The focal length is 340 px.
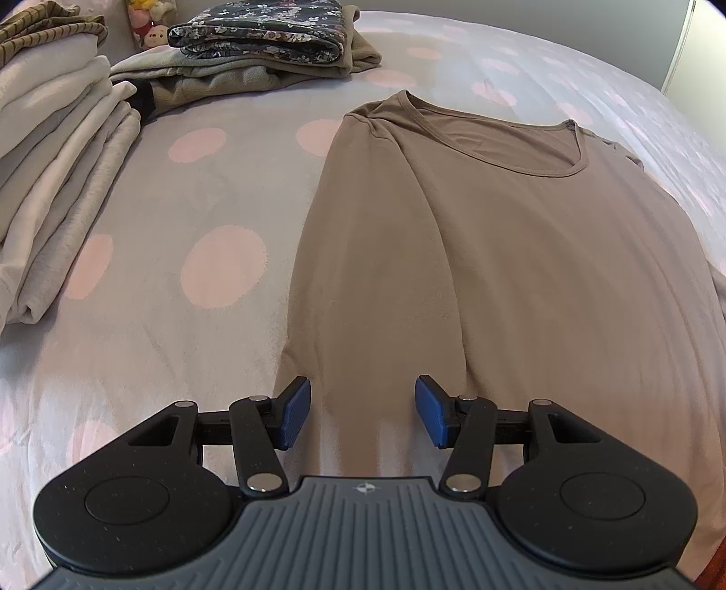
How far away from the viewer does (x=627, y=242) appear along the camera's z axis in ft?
0.834

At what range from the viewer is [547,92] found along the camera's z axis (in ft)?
1.424

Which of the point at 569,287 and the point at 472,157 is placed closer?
the point at 569,287

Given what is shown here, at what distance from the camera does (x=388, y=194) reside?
254 mm

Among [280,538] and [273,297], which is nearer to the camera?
[280,538]

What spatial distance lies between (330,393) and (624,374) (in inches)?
8.00

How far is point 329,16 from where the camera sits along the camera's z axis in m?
0.376

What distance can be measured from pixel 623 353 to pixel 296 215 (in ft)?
0.889

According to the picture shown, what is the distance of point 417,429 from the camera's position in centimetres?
17.0

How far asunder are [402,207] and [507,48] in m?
0.713

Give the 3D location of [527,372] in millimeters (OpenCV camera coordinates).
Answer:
(99, 42, 186)

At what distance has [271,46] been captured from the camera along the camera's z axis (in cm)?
31.7

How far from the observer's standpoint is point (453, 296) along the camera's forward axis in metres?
0.213

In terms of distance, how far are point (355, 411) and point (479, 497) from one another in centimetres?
12.3

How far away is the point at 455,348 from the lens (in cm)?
19.4

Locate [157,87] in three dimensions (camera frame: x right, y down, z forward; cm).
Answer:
(-28.4, -29.5, 32.6)

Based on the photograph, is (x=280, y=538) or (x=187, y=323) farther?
(x=187, y=323)

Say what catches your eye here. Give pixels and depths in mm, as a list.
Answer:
- bed [182,191]: 271 mm
- brown shirt [522,254]: 234 mm
